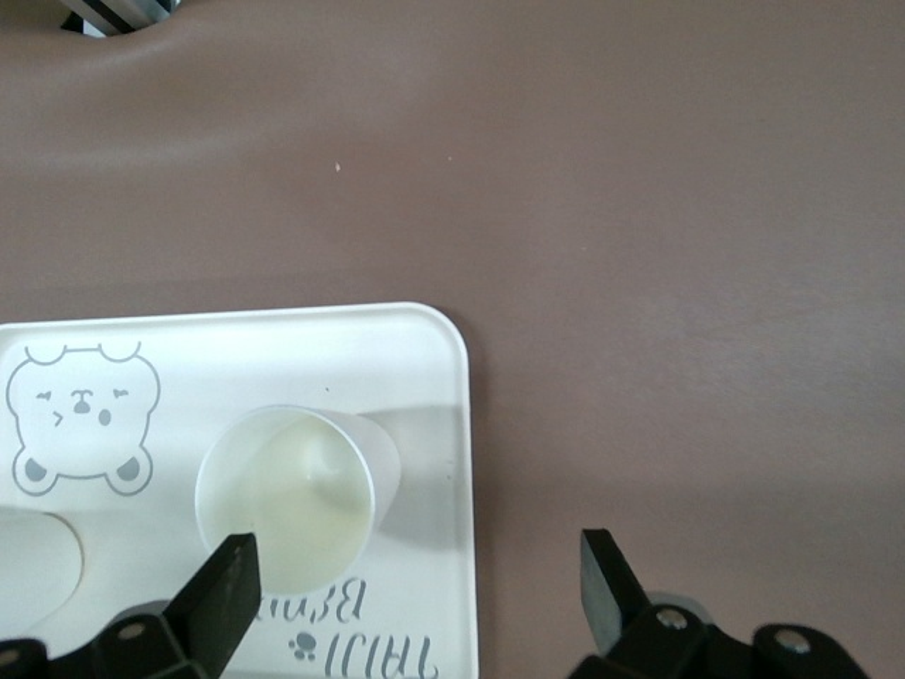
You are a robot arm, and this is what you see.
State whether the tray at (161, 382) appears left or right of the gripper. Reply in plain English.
Relative to my fingers, the tray at (161, 382) is on my left.

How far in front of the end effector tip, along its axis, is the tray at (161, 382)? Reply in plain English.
Projected onto the approach axis, the distance from the fingertips to the tray at (161, 382) comes to 15.9 cm.

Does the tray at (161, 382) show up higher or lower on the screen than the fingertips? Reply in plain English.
In the shot, the tray at (161, 382) appears higher than the fingertips.

